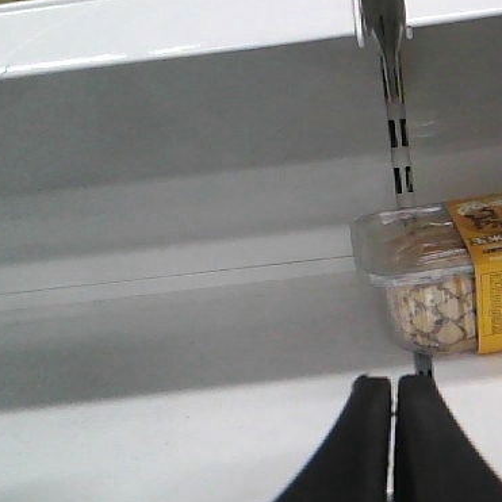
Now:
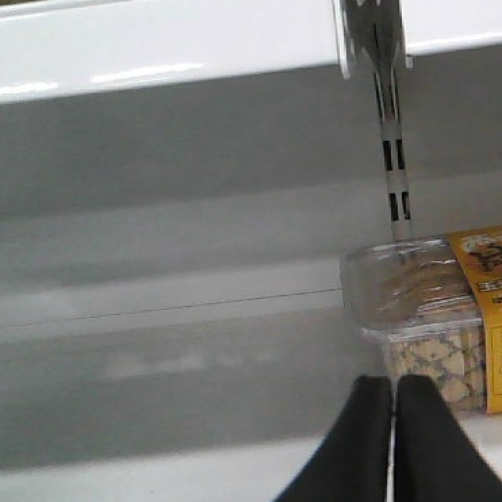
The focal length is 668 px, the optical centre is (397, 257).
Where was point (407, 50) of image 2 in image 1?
[408, 25]
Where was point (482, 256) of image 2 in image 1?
[475, 217]
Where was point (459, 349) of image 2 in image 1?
[454, 296]
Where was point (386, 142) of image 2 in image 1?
[391, 121]
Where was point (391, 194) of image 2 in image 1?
[396, 168]
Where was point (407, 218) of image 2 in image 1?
[410, 190]
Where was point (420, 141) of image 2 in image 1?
[421, 120]
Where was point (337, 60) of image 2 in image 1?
[354, 32]
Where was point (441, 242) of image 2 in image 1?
[440, 209]
